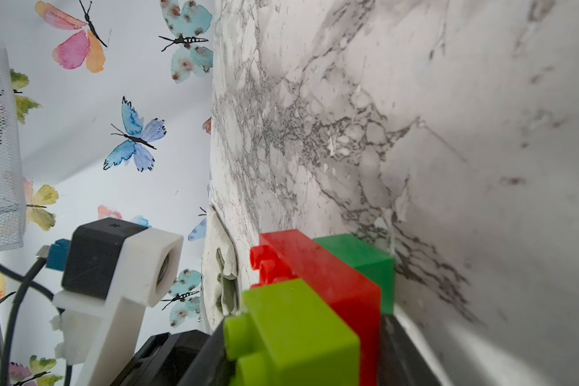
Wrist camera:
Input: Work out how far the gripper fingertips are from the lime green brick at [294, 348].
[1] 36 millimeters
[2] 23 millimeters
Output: 1
